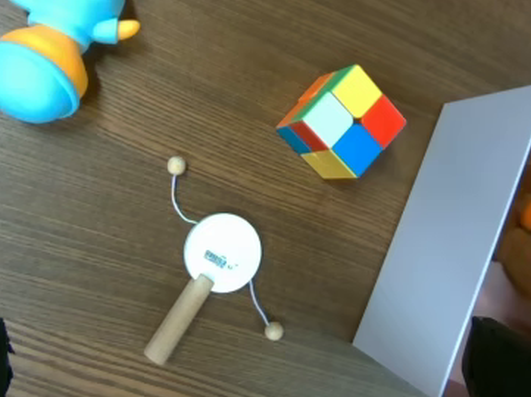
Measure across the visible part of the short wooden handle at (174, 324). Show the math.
Actual span ≈ 5.8 cm
Opposite edges: (152, 360), (205, 276)
Span in pixels = √((205 - 152)² + (360 - 276)²) = 99 px
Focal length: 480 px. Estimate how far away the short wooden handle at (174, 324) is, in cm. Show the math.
Distance from the camera = focal length · actual span / span in pixels = 480 · 5.8 / 99 = 28.1 cm
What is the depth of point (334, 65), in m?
0.336
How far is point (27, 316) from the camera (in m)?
0.282
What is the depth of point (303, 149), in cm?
31.2
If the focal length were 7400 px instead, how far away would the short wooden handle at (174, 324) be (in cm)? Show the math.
Distance from the camera = focal length · actual span / span in pixels = 7400 · 5.8 / 99 = 433.5 cm
